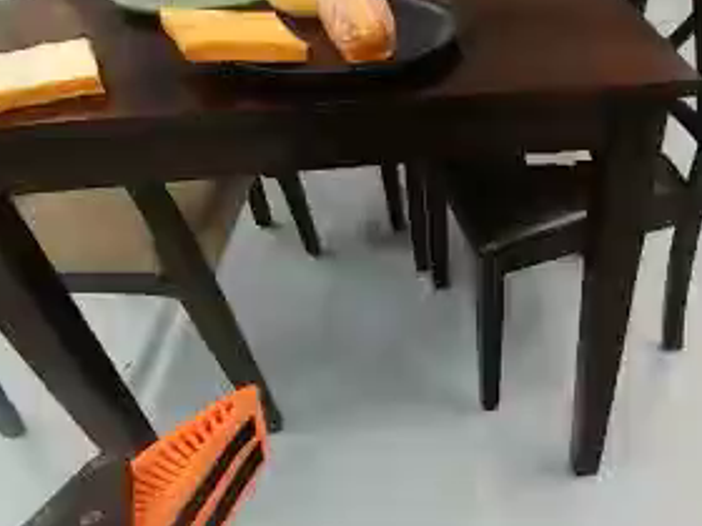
Prompt: Estimate the camera's range to the tan baguette-shaped loaf at pixel (352, 13).
1: 1131 mm
2: 581 mm
Response: 2

Prompt: Guess how far the spot at (482, 361) is from the lens.
1: 255 mm
2: 515 mm
3: 1041 mm
Response: 3

Prompt: Along the viewing direction, how far away is the spot at (648, 457)?
1: 970 mm
2: 1675 mm
Response: 1

Prompt: Next: depth of the spot at (607, 504) minus depth of the orange slab at pixel (234, 36).
1: 181 mm
2: 312 mm
3: 105 mm
Response: 2

Prompt: how about the spot at (339, 326), is it farther than 3000 mm from the camera
1: No
2: Yes
Response: 1

Prompt: Work out how far the spot at (532, 422) is from the camera's viewpoint.
1: 1076 mm
2: 684 mm
3: 1693 mm
4: 435 mm
Response: 1

